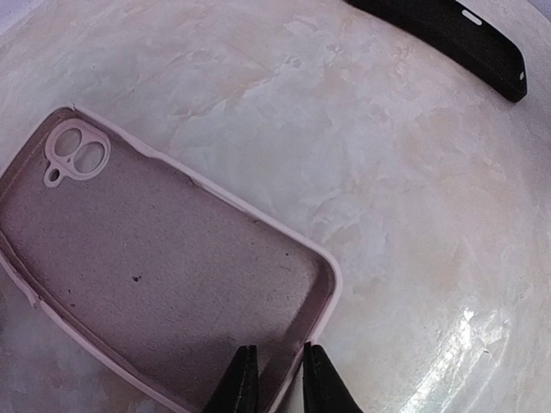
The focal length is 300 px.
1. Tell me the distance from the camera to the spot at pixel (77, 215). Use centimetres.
10.7 cm
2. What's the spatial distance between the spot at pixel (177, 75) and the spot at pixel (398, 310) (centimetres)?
14.8 cm
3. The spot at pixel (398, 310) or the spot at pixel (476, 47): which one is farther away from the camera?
The spot at pixel (476, 47)
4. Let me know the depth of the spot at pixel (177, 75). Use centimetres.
13.8 cm
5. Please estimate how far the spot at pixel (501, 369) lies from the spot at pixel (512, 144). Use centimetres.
13.1 cm
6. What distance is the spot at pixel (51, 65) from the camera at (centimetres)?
13.7 cm
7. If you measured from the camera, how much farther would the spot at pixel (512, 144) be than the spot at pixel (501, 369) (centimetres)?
4.4 cm
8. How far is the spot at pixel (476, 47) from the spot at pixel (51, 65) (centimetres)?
28.7 cm
